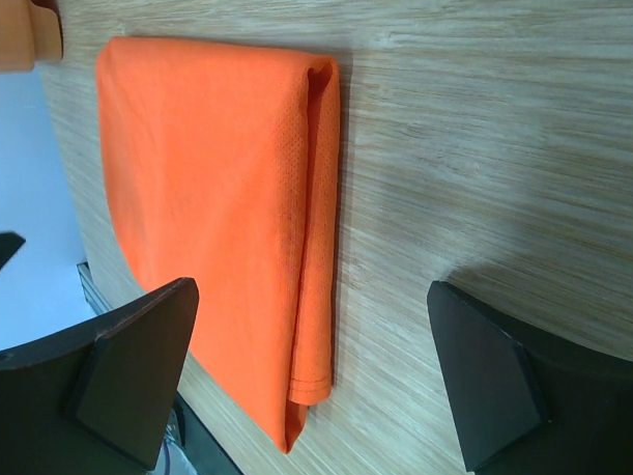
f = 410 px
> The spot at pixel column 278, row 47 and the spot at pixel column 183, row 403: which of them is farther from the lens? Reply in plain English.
The spot at pixel column 183, row 403 is the farther one.
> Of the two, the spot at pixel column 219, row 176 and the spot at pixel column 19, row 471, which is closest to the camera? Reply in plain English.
The spot at pixel column 19, row 471 is closer.
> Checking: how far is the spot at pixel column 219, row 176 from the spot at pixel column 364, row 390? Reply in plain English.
The distance is about 0.129 metres.
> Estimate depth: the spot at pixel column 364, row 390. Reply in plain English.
0.204 metres, roughly.
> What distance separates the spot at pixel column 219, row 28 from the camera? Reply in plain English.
The depth is 0.208 metres.
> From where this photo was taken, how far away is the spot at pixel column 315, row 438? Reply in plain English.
Around 0.256 metres.
